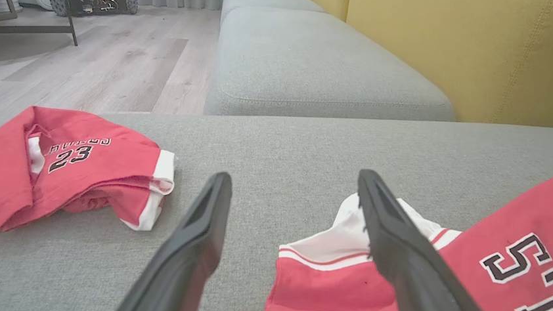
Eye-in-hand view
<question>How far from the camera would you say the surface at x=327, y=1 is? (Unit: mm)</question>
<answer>1863 millimeters</answer>
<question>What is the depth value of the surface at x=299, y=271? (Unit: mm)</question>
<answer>211 millimeters</answer>
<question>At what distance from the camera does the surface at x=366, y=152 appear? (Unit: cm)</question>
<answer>39.5 centimeters</answer>
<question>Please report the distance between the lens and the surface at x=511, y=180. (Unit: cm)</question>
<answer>35.7 centimeters</answer>
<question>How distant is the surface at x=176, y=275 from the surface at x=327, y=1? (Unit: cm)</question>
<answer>204.6 centimeters</answer>
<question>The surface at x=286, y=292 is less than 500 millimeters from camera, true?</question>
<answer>Yep</answer>
